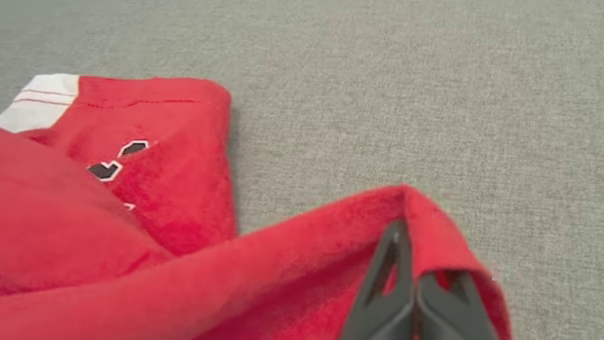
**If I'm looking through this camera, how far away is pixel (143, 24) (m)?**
0.338 m

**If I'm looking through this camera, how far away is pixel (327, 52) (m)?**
0.269 m

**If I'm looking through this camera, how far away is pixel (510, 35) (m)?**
0.246 m

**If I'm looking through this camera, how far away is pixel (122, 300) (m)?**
0.128 m

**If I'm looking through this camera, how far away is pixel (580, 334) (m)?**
0.136 m

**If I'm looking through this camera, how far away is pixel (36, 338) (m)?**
0.127 m

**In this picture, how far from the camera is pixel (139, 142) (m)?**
0.214 m

